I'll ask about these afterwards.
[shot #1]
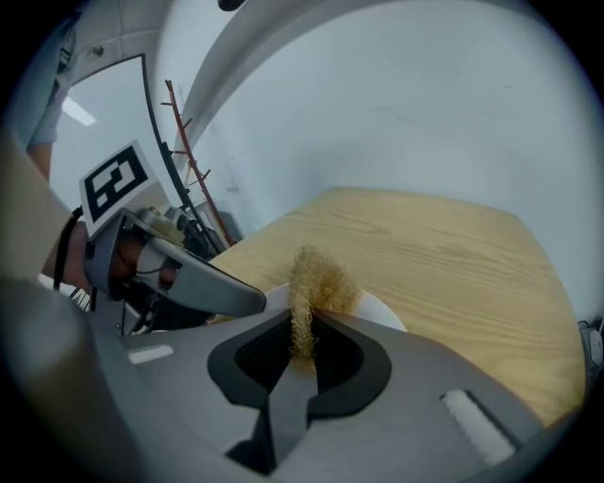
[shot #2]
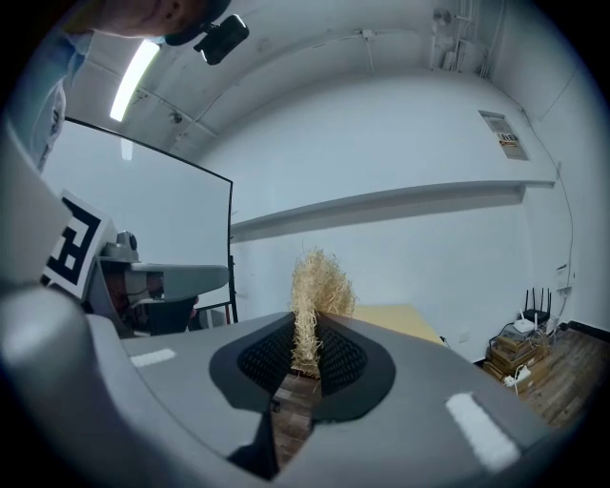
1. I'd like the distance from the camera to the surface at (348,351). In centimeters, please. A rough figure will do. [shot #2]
Approximately 7 cm
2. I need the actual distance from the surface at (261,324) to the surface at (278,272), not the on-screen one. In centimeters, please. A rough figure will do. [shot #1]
Approximately 13 cm
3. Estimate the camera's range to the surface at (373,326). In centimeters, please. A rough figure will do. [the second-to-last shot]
Approximately 7 cm
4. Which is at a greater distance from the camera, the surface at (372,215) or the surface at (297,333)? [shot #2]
The surface at (372,215)
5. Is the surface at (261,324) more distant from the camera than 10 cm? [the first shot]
No
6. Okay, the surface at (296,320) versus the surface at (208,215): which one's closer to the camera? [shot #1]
The surface at (296,320)
